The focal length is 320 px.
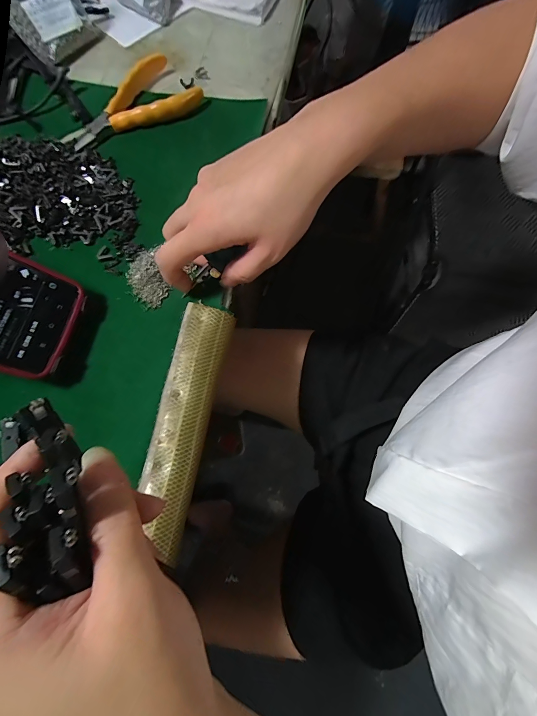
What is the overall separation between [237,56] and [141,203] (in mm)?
226

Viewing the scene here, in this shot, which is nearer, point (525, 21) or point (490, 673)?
point (490, 673)

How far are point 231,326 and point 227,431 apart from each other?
0.678 meters

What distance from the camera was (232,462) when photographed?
3.170 feet

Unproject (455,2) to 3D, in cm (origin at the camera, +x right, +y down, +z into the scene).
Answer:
(37.1, -70.5, 63.2)

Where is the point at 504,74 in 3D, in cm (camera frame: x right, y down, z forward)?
(15.7, -18.9, 21.2)

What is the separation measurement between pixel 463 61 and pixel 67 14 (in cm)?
41.2

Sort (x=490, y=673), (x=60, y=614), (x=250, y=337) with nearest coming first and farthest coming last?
(x=60, y=614) → (x=490, y=673) → (x=250, y=337)

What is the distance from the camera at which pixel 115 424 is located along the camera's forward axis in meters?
0.242

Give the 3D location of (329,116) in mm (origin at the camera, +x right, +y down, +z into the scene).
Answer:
(35, -138, 182)

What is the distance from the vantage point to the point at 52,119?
0.339 meters

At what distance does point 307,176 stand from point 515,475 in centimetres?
20.3

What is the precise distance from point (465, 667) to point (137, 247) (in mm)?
376

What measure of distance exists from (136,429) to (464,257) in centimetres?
86.5

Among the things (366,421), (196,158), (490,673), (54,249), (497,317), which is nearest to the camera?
(490,673)

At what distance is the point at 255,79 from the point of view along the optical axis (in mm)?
357

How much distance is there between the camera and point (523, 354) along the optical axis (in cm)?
16.8

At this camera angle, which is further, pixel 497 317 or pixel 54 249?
pixel 497 317

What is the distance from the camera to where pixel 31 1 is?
12.87 inches

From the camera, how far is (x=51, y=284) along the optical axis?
24.1 cm

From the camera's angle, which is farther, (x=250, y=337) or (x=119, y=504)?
(x=250, y=337)

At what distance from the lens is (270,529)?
0.905 meters

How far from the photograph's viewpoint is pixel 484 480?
181mm
